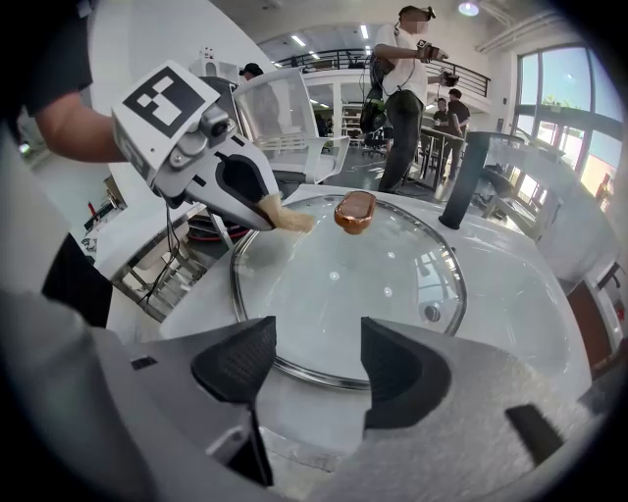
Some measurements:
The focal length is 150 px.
The point at (360, 219) has a depth from the camera of 121 mm.
The point at (219, 208) appears at a camera distance of 127 mm.
The point at (212, 272) appears at a camera distance of 177 mm.
The point at (338, 292) sits 159 mm from the camera.
Of the two, the point at (235, 317) and the point at (375, 326), the farther is the point at (235, 317).
The range from the camera to the point at (236, 172) is 151 mm.
Taking depth into account, the point at (235, 317) and the point at (375, 326) are 137 mm apart.
